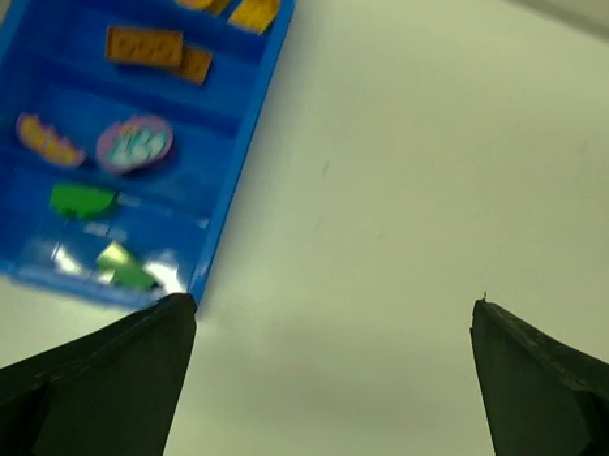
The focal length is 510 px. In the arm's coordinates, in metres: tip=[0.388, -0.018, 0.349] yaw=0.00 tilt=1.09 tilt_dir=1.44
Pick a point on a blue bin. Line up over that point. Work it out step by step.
Blue bin: pixel (247, 116)
Going straight down, the gripper lands at: (256, 336)
Error right in the image ≈ -0.021 m
Error up in the image ≈ 0.171 m
Image right, in the arm's axes = (cos(yaw), sin(yaw)) = (cos(0.00), sin(0.00)) = (1.000, 0.000)
Image up, in the arm's axes = (-sin(yaw), cos(yaw)) = (0.000, 1.000)
Move = error right · image right + error up · image up = -0.021 · (1.000, 0.000) + 0.171 · (0.000, 1.000) = (-0.021, 0.171) m
Target = tip + move = (0.388, -0.018) + (-0.021, 0.171) = (0.367, 0.153) m
Length of the move = √((-0.021)² + 0.171²) = 0.172 m
Lined up before moving (within 0.02 m)? 0.172 ≥ 0.02, so no
